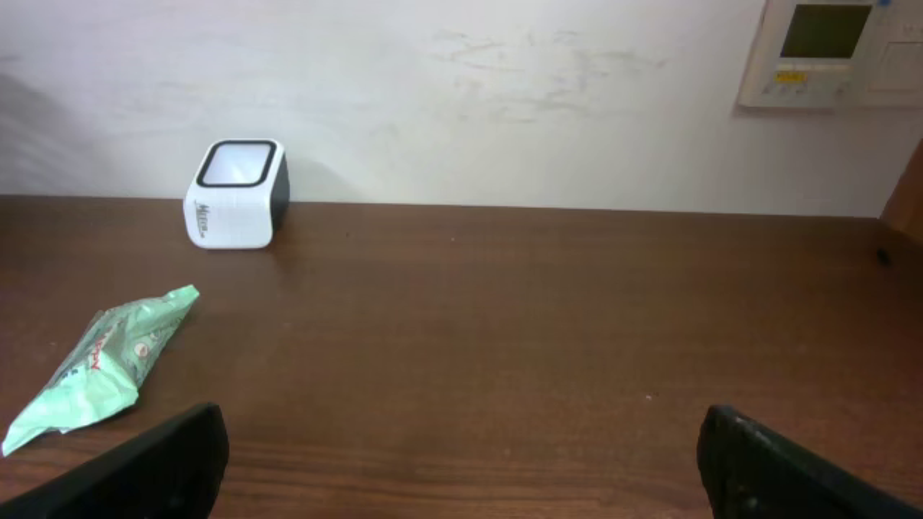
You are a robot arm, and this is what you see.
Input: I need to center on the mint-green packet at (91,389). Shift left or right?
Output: For the mint-green packet at (91,389), it's left.
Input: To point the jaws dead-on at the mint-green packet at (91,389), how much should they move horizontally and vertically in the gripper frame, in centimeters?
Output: It's 23.0 cm left and 12.5 cm down in the gripper's frame.
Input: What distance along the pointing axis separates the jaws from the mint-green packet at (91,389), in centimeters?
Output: 15.6 cm from the fingertips.
